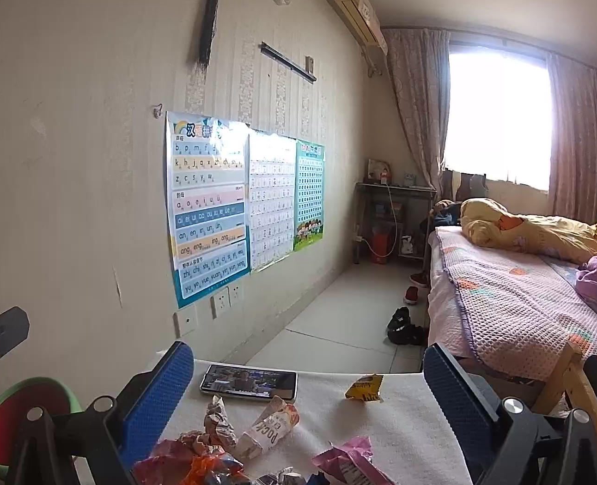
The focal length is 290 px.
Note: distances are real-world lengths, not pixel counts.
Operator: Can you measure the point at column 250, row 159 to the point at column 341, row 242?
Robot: Around 1.3 metres
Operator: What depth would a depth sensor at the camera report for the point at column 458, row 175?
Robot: Around 2.4 metres
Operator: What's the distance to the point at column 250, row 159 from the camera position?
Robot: Around 1.1 metres
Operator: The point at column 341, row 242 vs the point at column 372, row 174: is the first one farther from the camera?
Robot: No
